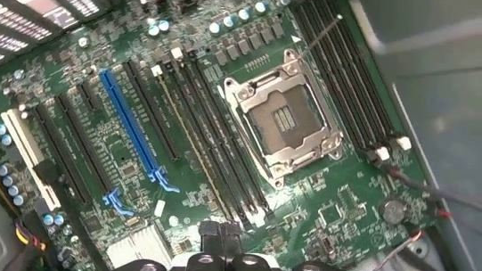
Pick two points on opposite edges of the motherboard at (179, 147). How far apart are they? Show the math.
Actual size ≈ 30.7 cm
Endpoints: (41, 220), (367, 49)
Apparent size = √((367 − 41)² + (220 − 49)²) = 368 px
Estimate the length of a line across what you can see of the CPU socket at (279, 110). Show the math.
Actual size ≈ 8.3 cm
Endpoints: (262, 75), (306, 164)
Apparent size = √((306 − 262)² + (164 − 75)²) = 99 px
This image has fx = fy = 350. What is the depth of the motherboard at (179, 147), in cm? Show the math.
Distance from the camera = focal length × actual size ÷ apparent size = 350 × 30.7 ÷ 368 = 29.2 cm
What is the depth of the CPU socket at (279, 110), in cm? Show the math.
Distance from the camera = focal length × actual size ÷ apparent size = 350 × 8.3 ÷ 99 = 29.3 cm
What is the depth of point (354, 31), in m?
0.295
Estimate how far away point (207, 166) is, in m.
0.293
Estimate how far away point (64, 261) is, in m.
0.283
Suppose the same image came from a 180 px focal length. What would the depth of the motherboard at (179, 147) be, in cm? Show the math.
Distance from the camera = focal length × actual size ÷ apparent size = 180 × 30.7 ÷ 368 = 15.0 cm
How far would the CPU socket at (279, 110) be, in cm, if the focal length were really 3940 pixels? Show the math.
Distance from the camera = focal length × actual size ÷ apparent size = 3940 × 8.3 ÷ 99 = 330.3 cm
